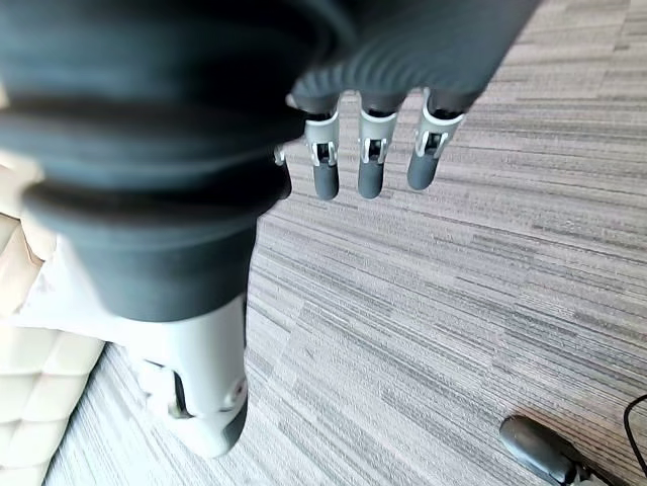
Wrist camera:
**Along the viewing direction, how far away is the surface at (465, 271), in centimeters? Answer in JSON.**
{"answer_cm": 64.1}

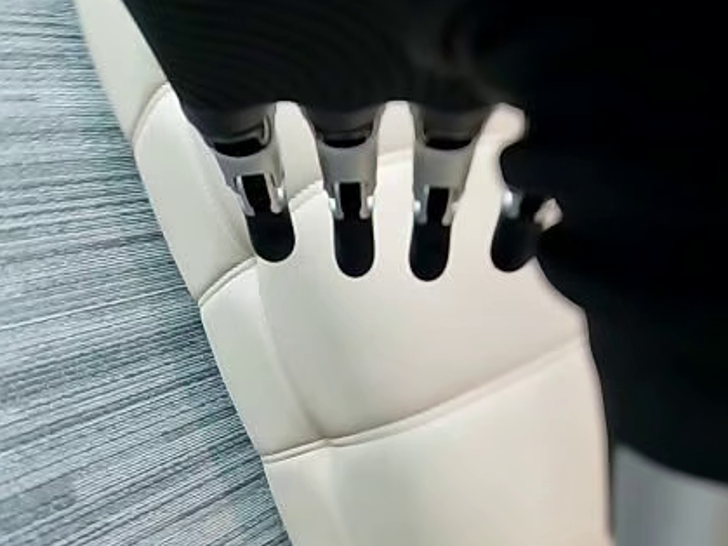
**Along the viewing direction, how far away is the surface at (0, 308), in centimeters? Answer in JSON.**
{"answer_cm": 60.4}

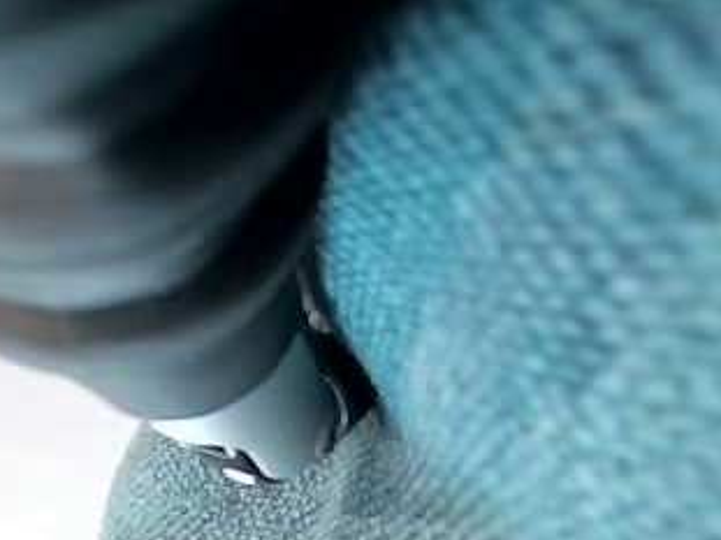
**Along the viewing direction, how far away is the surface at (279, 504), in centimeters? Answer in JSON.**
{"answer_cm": 10.3}

